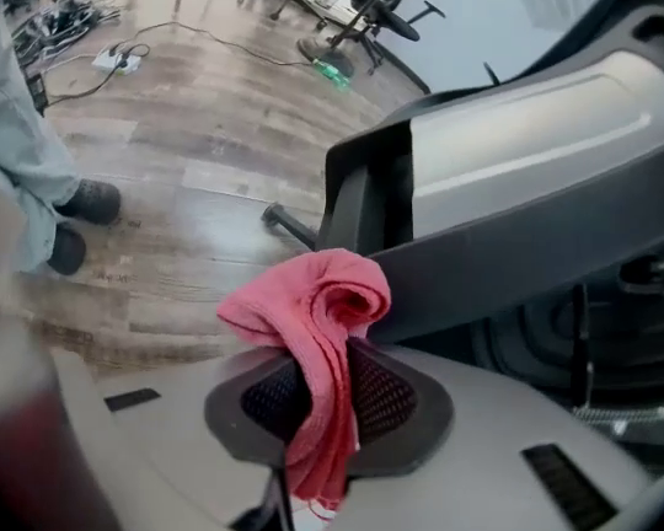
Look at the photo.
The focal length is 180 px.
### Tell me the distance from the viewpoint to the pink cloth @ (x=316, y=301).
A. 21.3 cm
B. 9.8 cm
B

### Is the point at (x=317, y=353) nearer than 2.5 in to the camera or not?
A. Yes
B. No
B

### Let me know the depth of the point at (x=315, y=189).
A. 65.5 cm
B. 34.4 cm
A

